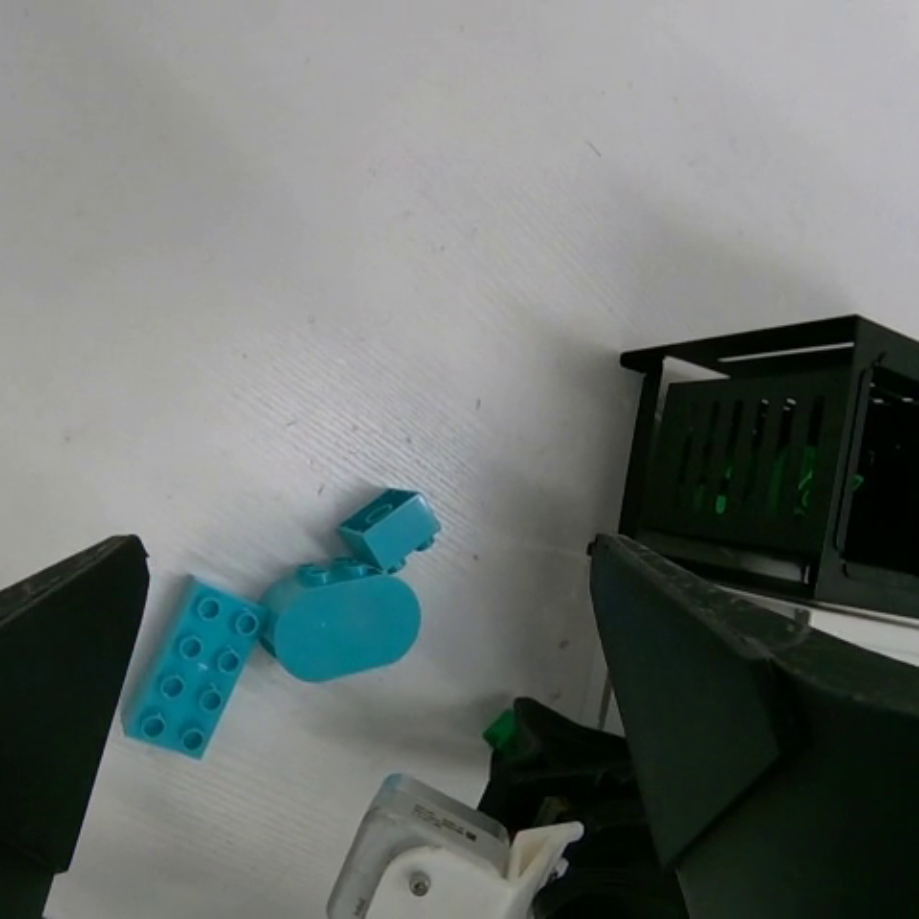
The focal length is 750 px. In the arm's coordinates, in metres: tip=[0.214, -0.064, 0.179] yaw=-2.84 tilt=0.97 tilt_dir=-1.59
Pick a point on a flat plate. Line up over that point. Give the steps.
Flat plate: pixel (196, 665)
Going straight down, the gripper lands at: (202, 513)
Error right in the image ≈ -0.006 m
Error up in the image ≈ -0.058 m
Image right, in the arm's axes = (cos(yaw), sin(yaw)) = (cos(-2.84), sin(-2.84)) = (-0.955, -0.297)
Image up, in the arm's axes = (-sin(yaw), cos(yaw)) = (0.297, -0.955)
Move = error right × image right + error up × image up = -0.006 × (-0.955, -0.297) + (-0.058) × (0.297, -0.955) = (-0.011, 0.057) m
Target = tip + move = (0.214, -0.064) + (-0.011, 0.057) = (0.203, -0.007) m
Length of the move = √((-0.011)² + 0.057²) = 0.058 m
Lined up before the move (within 0.02 m)? 0.058 ≥ 0.02, so no
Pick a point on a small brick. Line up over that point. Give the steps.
Small brick: pixel (391, 523)
Going straight down, the gripper lands at: (202, 513)
Error right in the image ≈ 0.070 m
Error up in the image ≈ -0.005 m
Image right, in the arm's axes = (cos(yaw), sin(yaw)) = (cos(-2.84), sin(-2.84)) = (-0.955, -0.297)
Image up, in the arm's axes = (-sin(yaw), cos(yaw)) = (0.297, -0.955)
Move = error right × image right + error up × image up = 0.070 × (-0.955, -0.297) + (-0.005) × (0.297, -0.955) = (-0.068, -0.016) m
Target = tip + move = (0.214, -0.064) + (-0.068, -0.016) = (0.146, -0.080) m
Length of the move = √((-0.068)² + (-0.016)²) = 0.070 m
Lined up before the move (within 0.02 m)? 0.070 ≥ 0.02, so no
